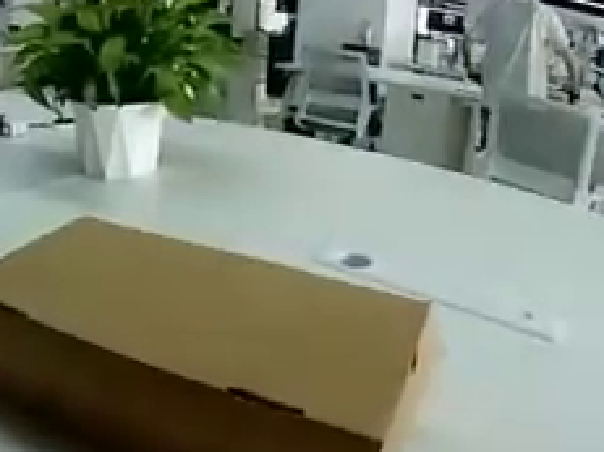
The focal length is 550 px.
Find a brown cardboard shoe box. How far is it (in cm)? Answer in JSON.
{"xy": [249, 374], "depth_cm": 28.3}
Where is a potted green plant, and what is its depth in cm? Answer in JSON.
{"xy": [126, 58], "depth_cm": 77.7}
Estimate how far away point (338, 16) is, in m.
5.249
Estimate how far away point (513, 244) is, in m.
0.728
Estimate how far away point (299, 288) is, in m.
0.371
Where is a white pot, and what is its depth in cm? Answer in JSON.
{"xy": [121, 139], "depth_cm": 85.4}
